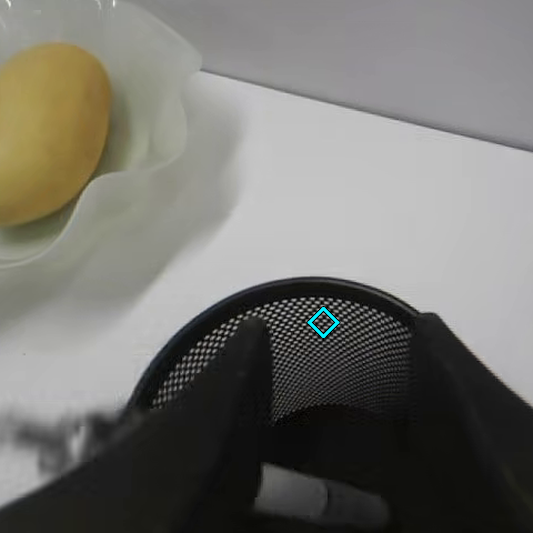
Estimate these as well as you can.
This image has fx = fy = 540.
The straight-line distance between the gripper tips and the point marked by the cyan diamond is 0.042 metres.
